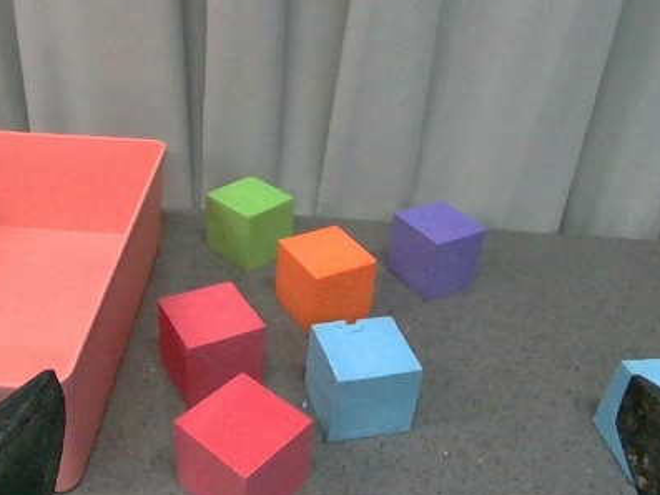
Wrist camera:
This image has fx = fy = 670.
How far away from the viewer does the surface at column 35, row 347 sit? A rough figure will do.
approx. 51 centimeters

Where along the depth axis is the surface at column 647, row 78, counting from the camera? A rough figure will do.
approx. 67 centimeters

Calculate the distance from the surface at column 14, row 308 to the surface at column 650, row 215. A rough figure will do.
approx. 64 centimeters

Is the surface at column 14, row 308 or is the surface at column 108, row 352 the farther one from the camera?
the surface at column 14, row 308

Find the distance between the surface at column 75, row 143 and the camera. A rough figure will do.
approx. 61 centimeters

